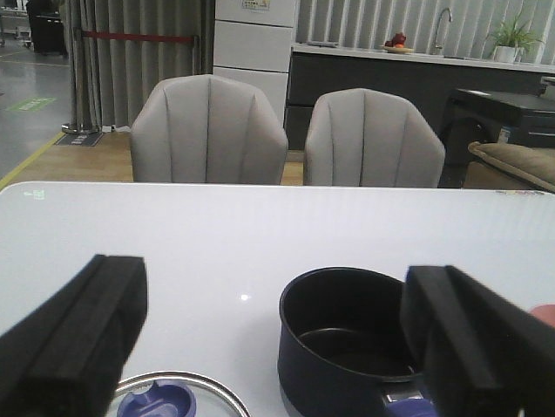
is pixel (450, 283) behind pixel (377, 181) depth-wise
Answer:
No.
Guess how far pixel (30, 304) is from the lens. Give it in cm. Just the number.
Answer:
53.9
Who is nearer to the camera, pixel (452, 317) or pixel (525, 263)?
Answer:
pixel (452, 317)
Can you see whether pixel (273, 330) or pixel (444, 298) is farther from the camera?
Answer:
pixel (273, 330)
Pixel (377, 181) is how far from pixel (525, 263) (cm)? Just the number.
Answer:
78.7
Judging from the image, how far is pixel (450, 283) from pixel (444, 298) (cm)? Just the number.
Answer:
0.6
